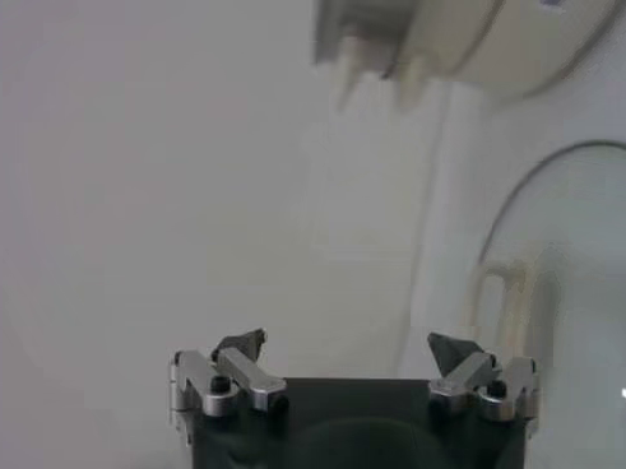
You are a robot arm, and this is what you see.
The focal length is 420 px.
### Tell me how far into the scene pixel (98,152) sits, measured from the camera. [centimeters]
The camera sees pixel (98,152) at a depth of 71.3 centimeters.

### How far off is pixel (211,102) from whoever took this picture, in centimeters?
The estimated depth of pixel (211,102) from the camera is 71.6 centimeters.

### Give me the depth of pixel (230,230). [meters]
In camera coordinates, pixel (230,230) has a depth of 0.721 meters.

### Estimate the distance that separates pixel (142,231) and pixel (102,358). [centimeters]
As the crow flies, pixel (142,231) to pixel (102,358) is 22.7 centimeters.

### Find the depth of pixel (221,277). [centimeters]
Pixel (221,277) lies at roughly 72.2 centimeters from the camera.

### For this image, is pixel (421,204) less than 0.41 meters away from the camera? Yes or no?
no

